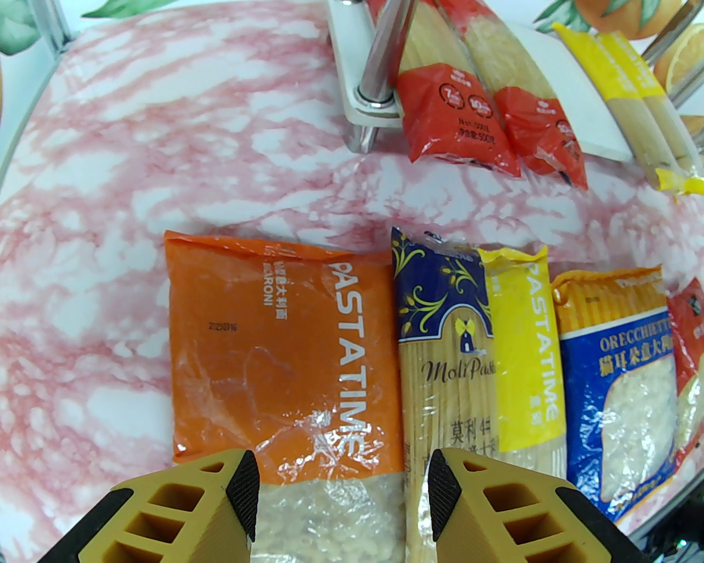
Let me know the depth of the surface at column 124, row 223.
~25.9 cm.
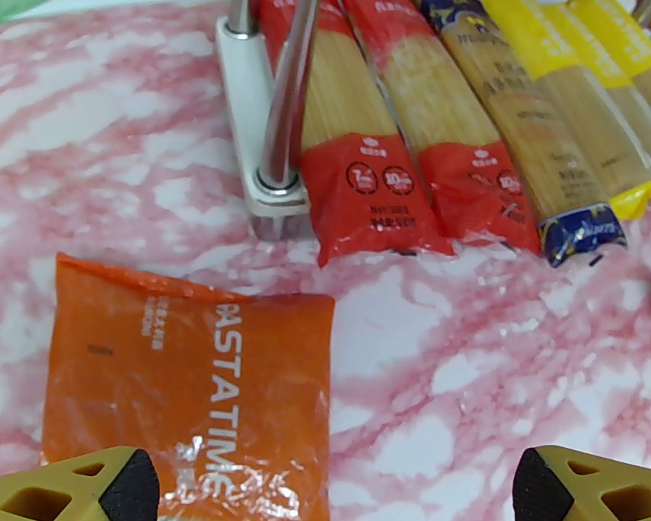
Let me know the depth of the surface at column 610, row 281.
~42.2 cm.
